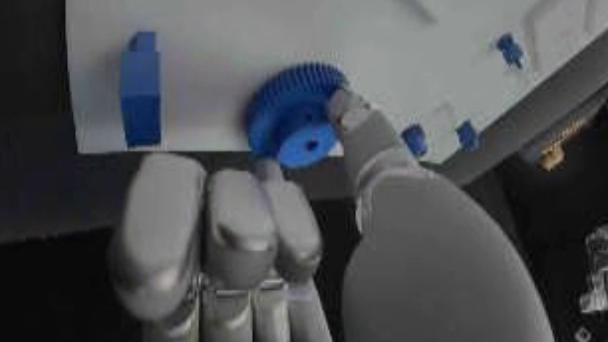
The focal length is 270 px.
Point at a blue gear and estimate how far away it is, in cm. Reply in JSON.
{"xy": [293, 114], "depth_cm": 12.0}
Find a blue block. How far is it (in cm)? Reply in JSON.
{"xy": [144, 90], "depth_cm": 6.3}
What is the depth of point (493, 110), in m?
0.266
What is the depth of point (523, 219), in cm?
248.6
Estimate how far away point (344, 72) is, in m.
0.134
